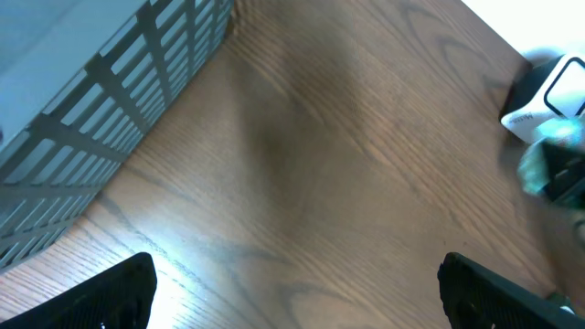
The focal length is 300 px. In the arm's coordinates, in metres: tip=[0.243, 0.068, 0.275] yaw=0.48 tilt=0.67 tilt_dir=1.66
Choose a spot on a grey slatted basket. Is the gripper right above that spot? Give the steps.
Grey slatted basket: at (61, 159)
Where the gripper would land: (226, 226)
Gap right in the picture ≈ -0.115 m
Gap up in the picture ≈ 0.048 m
Picture right, in the arm's axes = (cos(yaw), sin(yaw)) = (cos(0.48), sin(0.48)) = (0.887, 0.462)
Picture up, in the arm's axes = (-sin(yaw), cos(yaw)) = (-0.462, 0.887)
Move = gap right × picture right + gap up × picture up = -0.115 × (0.887, 0.462) + 0.048 × (-0.462, 0.887) = (-0.124, -0.011) m
Goal = tip + move = (0.243, 0.068) + (-0.124, -0.011) = (0.119, 0.057) m
Length of the move = √((-0.124)² + (-0.011)²) = 0.124 m
Lined up (within 0.02 m)? 0.124 ≥ 0.02, so no
